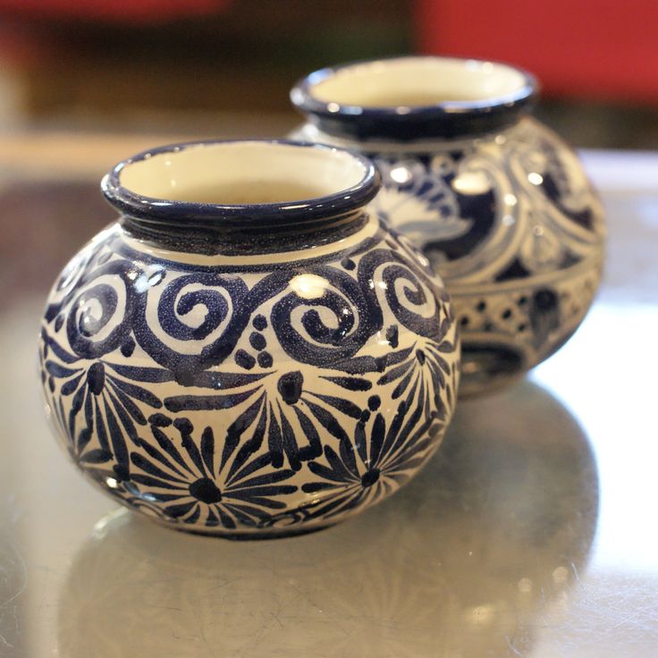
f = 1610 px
In this photo, of the cobalt blue rim band near column 238, row 212 and the flared vase mouth near column 240, row 185, the more distant one is the flared vase mouth.
From the lens, the surface at column 324, row 396 is about 476 mm away.
Seen from the camera, of the surface at column 28, row 430 and the surface at column 103, row 369 the further one is the surface at column 28, row 430.
The blue and white ceramic vase near column 248, row 341 sits 473 mm from the camera.
The z-distance from the camera to the surface at column 170, row 424 is 476 mm.
